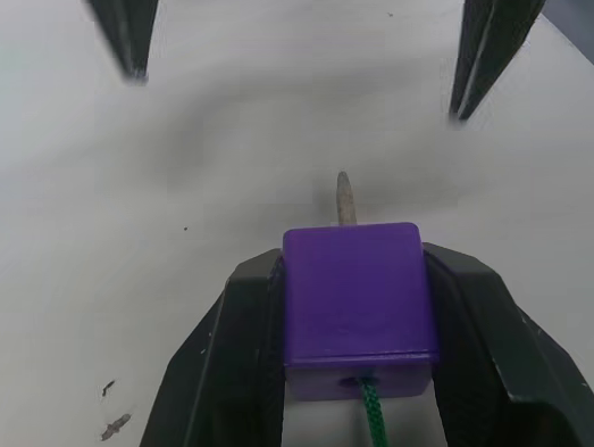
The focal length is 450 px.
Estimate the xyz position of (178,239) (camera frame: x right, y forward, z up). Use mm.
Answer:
(-33, 127, -4)

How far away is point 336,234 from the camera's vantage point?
9.1 cm

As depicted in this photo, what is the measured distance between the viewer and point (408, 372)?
82 mm

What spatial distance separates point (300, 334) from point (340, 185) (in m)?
0.055

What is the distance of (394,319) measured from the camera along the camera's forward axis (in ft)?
0.262

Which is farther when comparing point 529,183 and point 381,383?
point 529,183

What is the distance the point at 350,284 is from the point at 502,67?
5.3cm

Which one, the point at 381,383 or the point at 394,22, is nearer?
the point at 381,383

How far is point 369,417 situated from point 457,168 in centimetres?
7.4

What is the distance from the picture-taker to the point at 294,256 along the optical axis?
0.292 ft

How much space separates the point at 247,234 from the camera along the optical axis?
125 mm

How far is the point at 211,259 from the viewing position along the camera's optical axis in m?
0.122

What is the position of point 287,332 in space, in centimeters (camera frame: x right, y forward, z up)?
(-0.2, 8.1, -2.0)

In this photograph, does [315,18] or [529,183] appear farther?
[315,18]

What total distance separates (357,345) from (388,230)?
0.97 inches

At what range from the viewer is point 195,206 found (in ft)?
0.433

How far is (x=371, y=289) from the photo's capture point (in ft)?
0.273

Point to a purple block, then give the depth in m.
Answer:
(356,305), 0.082 m

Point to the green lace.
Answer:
[379,440]
